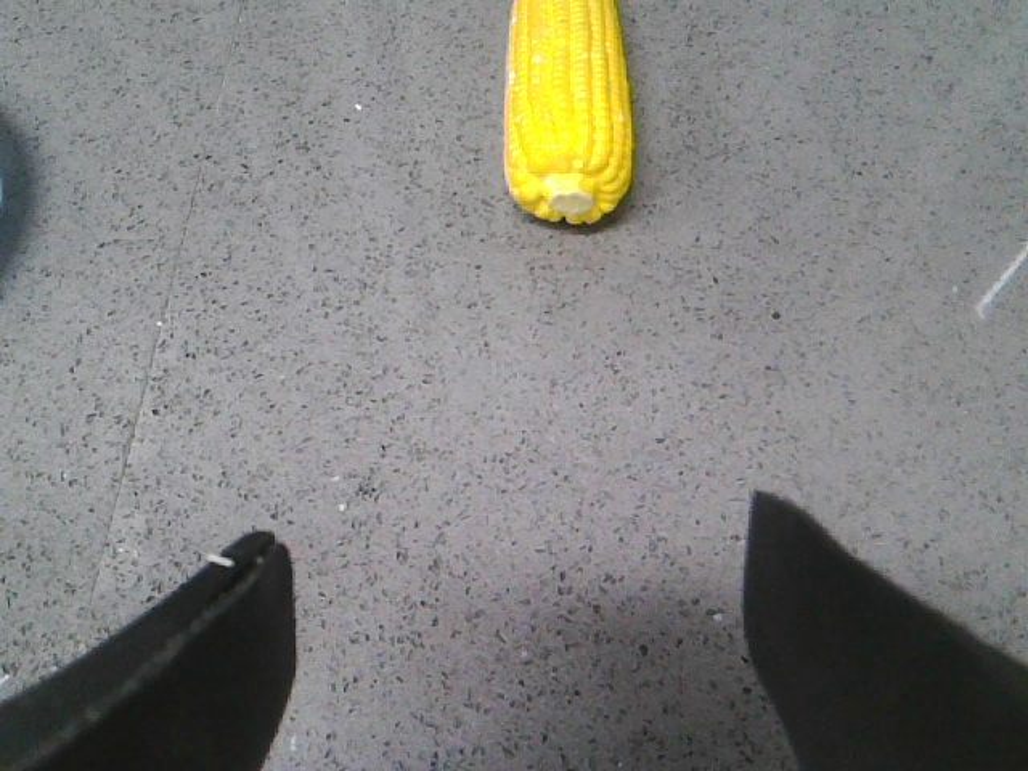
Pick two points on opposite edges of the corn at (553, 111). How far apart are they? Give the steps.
True size ≈ 4.9 cm
Edges: (505, 111), (630, 111)
Size in the image = 630 − 505 = 125 px
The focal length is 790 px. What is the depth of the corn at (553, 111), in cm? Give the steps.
Depth = focal length × true size / size in the image = 790 × 4.9 / 125 = 31.0 cm
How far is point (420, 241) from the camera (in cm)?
32.5
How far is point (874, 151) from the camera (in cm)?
35.3
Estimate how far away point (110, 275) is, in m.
0.315
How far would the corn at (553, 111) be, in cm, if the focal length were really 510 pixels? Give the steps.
Depth = focal length × true size / size in the image = 510 × 4.9 / 125 = 20.0 cm
